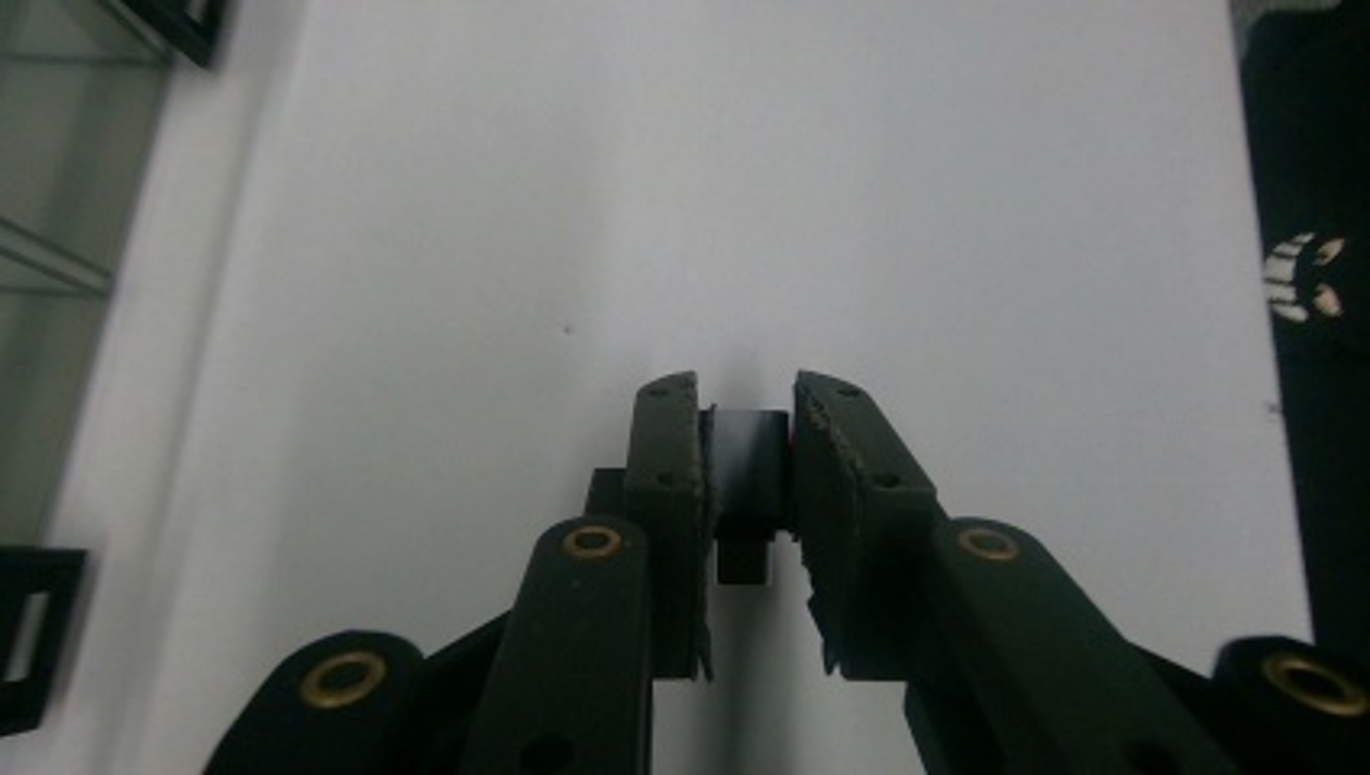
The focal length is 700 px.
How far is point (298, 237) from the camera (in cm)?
13.3
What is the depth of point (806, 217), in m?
0.135
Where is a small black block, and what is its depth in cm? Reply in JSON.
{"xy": [748, 447], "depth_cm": 9.6}
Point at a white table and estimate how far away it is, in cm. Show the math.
Position in the image: (777, 179)
Edge pixels: (90, 400), (1260, 281)
Size in pixels = sqrt((1260 - 90)^2 + (400 - 281)^2) = 1176 px
Physical size: about 22.0 cm
Distance = focal length * physical size / size in pixels = 700 * 22.0 / 1176 = 13.1 cm
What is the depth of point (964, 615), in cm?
6.2
